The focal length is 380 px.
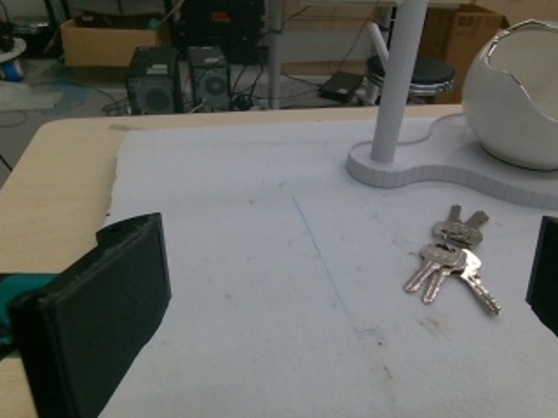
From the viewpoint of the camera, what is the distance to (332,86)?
2.33m

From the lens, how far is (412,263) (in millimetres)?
239

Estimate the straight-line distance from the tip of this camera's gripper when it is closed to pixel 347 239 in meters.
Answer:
0.15

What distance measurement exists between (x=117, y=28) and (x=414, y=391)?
2.69 meters

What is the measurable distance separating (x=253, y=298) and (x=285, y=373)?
4.8cm

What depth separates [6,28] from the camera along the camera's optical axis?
2568mm

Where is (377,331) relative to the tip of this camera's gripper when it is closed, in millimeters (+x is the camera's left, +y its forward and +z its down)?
(-34, 86, 58)

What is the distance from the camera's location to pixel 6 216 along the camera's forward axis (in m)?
0.30

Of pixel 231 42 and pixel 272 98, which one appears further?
pixel 231 42

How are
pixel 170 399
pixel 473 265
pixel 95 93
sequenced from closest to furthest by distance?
pixel 170 399 < pixel 473 265 < pixel 95 93

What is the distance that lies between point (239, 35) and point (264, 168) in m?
2.69

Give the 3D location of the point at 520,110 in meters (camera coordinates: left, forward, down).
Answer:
(-0.186, 0.275, -0.076)

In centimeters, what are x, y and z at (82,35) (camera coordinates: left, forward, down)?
(108.7, 219.4, -96.8)

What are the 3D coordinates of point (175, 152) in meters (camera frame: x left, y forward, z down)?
(0.091, 0.344, -0.050)

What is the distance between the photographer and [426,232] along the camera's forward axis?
10.42 inches

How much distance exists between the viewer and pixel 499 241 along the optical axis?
10.16 inches

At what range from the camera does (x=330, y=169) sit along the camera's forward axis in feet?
1.08

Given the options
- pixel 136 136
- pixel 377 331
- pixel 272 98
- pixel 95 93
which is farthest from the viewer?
pixel 95 93

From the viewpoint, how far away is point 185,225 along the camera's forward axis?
0.27 metres

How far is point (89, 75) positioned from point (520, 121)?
271.0cm

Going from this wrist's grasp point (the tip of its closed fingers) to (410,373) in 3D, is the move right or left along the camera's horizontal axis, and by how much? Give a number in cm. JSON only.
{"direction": "right", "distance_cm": 4.5}

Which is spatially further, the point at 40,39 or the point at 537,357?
the point at 40,39

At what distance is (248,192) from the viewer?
0.978 feet

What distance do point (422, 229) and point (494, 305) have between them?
7.4 centimetres

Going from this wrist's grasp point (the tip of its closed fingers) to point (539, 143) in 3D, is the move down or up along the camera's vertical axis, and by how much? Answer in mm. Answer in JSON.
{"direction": "up", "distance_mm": 59}

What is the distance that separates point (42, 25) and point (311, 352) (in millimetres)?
3163

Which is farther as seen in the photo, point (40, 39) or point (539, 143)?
point (40, 39)
